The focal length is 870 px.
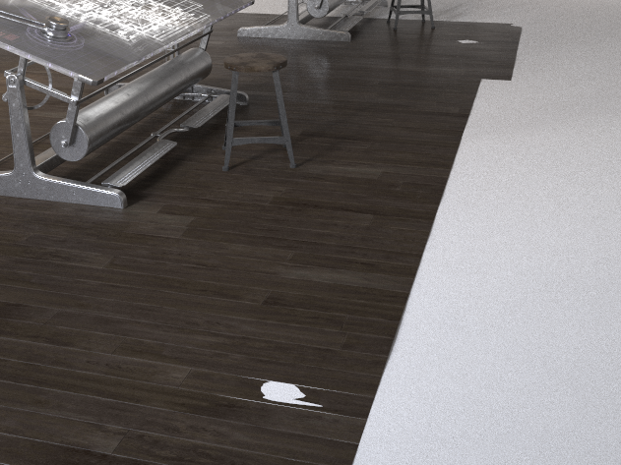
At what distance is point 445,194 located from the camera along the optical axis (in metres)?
4.02

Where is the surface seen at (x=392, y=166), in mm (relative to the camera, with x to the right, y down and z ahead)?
(407, -330, 4352)

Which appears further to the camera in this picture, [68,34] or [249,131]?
[249,131]

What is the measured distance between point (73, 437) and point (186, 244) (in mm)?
1245

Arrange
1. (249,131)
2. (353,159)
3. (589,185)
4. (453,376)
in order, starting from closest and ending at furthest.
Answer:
(453,376), (589,185), (353,159), (249,131)

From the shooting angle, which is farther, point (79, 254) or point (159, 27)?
point (159, 27)

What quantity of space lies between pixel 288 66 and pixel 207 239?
3.03m

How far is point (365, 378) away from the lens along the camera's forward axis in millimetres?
2654

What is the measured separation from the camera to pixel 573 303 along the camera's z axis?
308 centimetres

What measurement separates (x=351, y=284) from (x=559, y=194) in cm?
133

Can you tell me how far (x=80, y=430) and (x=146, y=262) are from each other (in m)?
1.04

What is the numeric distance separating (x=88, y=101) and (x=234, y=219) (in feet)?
7.13

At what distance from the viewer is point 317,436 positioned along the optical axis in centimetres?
240

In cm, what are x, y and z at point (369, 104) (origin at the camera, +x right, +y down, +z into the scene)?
(37, -79, 537)

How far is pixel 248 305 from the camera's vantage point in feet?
10.1

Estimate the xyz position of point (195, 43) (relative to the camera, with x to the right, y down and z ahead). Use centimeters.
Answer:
(-94, -155, 705)

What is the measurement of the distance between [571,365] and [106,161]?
8.62 ft

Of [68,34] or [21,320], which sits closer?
[21,320]

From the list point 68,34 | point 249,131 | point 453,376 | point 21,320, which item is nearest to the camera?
point 453,376

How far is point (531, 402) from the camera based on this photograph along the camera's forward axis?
8.37 ft

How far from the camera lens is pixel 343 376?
267cm

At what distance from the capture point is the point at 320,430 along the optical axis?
2.43 m

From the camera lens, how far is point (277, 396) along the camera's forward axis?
101 inches
